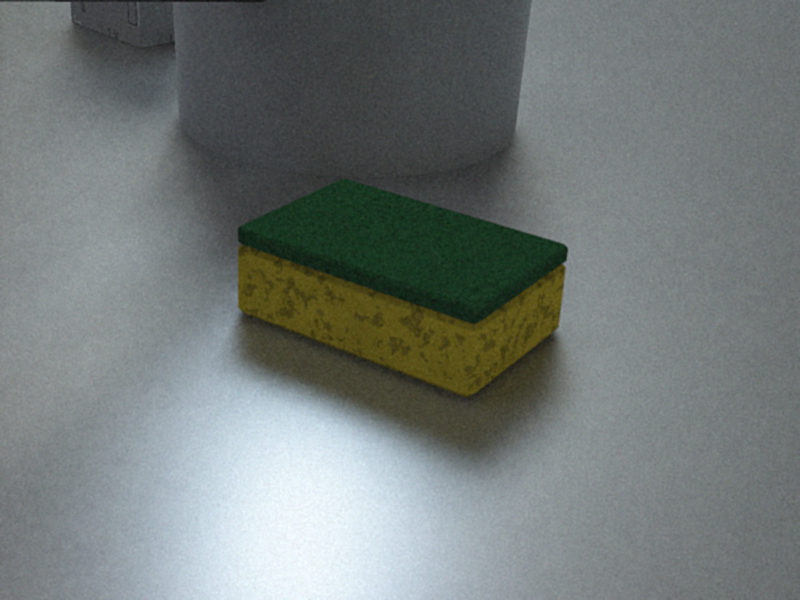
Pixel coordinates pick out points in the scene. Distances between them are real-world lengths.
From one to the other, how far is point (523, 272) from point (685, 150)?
0.784 feet

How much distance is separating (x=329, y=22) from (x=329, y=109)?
37 millimetres

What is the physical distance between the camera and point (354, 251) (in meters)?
0.40

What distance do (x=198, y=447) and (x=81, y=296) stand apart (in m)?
0.10

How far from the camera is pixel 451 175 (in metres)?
0.56

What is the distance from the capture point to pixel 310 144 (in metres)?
0.54

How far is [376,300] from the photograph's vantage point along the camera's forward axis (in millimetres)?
390

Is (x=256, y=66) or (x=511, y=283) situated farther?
(x=256, y=66)

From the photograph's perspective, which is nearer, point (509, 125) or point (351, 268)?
point (351, 268)

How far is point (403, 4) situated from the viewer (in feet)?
1.69

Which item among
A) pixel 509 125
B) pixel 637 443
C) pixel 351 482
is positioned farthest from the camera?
pixel 509 125

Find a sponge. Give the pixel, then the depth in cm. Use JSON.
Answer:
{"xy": [402, 283], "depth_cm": 38.3}

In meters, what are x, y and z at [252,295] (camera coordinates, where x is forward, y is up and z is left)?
(0.420, 0.002, 0.049)

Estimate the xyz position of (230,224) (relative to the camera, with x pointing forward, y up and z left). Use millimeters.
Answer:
(495, 30, 67)

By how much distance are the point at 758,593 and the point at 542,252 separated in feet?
0.45

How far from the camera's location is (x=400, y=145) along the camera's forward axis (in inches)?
21.48

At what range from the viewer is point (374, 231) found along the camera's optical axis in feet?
1.37

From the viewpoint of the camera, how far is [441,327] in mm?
379
